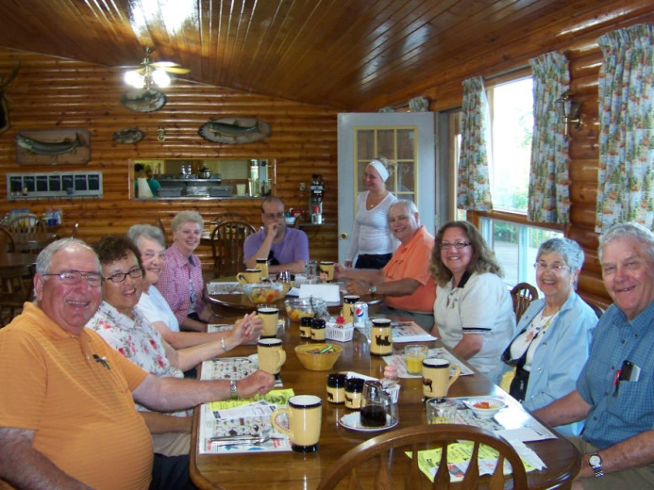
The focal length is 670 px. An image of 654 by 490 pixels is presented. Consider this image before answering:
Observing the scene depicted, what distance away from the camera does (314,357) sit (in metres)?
2.24

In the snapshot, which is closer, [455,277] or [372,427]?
[372,427]

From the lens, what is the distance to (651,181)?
3.10 metres

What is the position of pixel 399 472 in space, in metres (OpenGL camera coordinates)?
(0.16, -0.50, -1.48)

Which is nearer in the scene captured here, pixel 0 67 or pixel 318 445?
pixel 318 445

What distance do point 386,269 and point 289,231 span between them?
0.96 metres

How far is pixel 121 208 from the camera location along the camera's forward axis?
8679 mm

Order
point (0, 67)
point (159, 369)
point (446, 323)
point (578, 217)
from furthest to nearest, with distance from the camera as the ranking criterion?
1. point (0, 67)
2. point (578, 217)
3. point (446, 323)
4. point (159, 369)

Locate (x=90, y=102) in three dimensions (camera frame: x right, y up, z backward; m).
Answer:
(-3.03, 1.83, -8.54)

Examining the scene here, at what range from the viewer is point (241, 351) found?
2.57 m

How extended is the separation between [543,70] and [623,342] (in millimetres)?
2374

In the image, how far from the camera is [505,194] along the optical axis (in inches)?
208

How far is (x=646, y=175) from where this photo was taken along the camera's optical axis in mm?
3119

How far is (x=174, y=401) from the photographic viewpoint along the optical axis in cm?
213

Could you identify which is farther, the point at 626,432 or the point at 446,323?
the point at 446,323

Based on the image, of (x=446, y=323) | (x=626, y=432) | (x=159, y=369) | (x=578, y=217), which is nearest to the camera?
(x=626, y=432)

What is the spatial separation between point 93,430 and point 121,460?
12 centimetres

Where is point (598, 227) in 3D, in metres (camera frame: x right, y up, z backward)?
(1.38, 0.09, -3.42)

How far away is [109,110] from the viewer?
856 cm

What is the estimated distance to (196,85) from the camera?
8602 mm

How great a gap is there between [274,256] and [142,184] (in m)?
4.47

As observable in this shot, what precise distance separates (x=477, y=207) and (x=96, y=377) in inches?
148

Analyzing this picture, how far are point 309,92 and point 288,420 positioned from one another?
21.6ft
